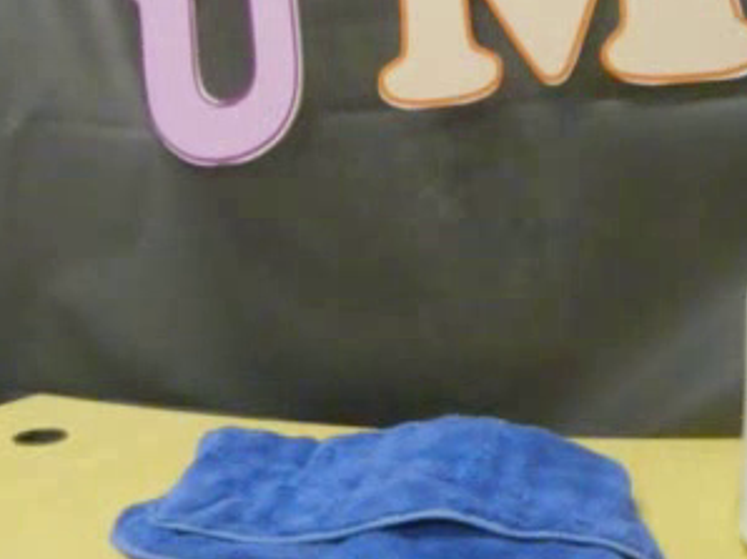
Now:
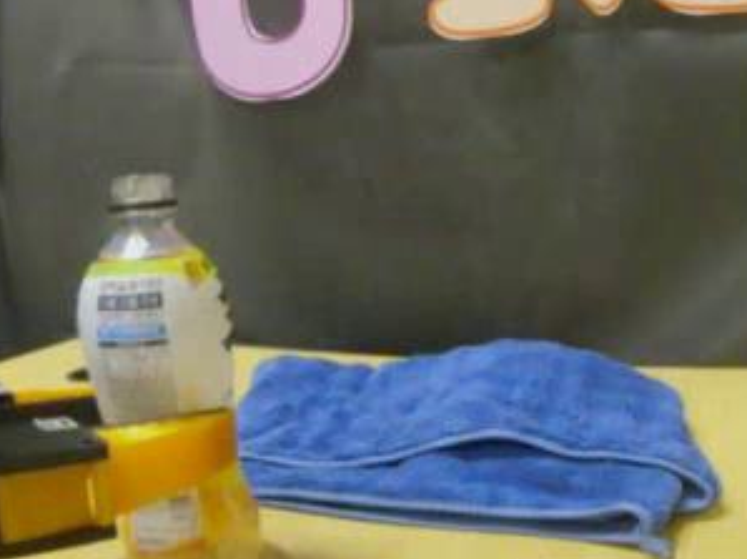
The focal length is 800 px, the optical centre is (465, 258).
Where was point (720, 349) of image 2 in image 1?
[669, 419]
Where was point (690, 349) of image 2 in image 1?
[639, 420]
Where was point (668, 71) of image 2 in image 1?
[617, 141]
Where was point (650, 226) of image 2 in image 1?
[598, 295]
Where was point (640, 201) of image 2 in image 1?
[588, 270]
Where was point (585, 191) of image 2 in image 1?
[533, 260]
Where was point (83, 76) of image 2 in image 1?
[35, 134]
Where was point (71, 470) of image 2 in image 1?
moved
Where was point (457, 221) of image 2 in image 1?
[405, 289]
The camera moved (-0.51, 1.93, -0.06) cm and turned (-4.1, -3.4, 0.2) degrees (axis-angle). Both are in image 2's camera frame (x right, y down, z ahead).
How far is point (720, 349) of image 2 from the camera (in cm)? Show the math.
In image 1: (669, 419)
Lens distortion: too large to triangulate
Depth by eye ≈ 72.1 cm
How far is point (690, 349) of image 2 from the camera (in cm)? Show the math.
In image 1: (639, 420)
Lens distortion: too large to triangulate
Depth by eye ≈ 73.4 cm
